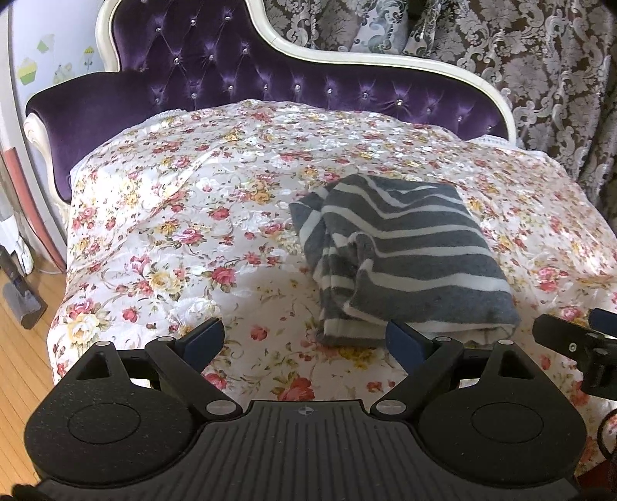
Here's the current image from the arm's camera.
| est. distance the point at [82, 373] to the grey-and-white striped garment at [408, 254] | 0.219 meters |
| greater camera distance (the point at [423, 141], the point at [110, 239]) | the point at [423, 141] |
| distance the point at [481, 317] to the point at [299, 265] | 0.161 meters |
